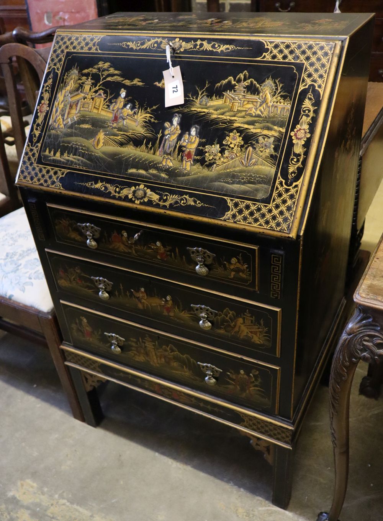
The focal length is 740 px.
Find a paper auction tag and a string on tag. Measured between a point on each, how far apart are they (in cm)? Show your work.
Paper auction tag: at (173, 87), depth ≈ 134.7 cm
String on tag: at (169, 61), depth ≈ 135.0 cm
Difference across the image ≈ 4.9 cm
Depth difference = 135.0 - 134.7 = 0.3 cm
Total distance = sqrt(difference across the image^2 + depth difference^2) = sqrt(4.9^2 + 0.3^2) = 4.9 cm
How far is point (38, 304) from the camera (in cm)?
170.7
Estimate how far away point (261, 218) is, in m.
1.249
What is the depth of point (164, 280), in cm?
144.0
